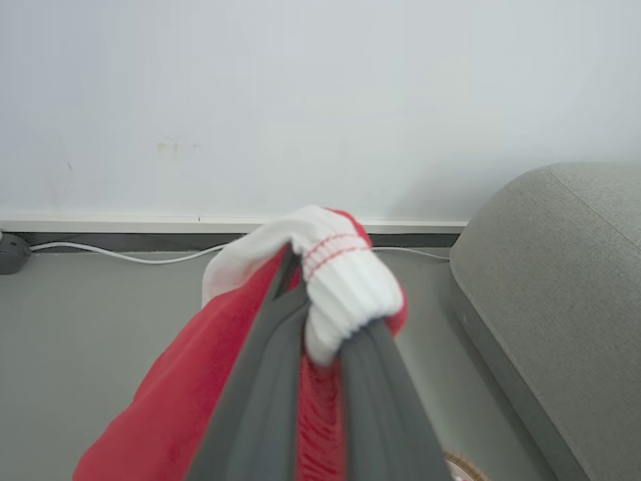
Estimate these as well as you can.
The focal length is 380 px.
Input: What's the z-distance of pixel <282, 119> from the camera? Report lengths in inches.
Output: ~20.2 in.
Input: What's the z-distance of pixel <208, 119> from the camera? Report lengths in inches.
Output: ~19.0 in.
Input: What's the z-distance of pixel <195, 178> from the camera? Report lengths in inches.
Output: ~21.6 in.
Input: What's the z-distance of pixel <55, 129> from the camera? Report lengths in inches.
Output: ~16.9 in.
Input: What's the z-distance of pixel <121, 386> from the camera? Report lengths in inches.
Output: ~17.8 in.
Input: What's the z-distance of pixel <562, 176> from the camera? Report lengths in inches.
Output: ~19.6 in.
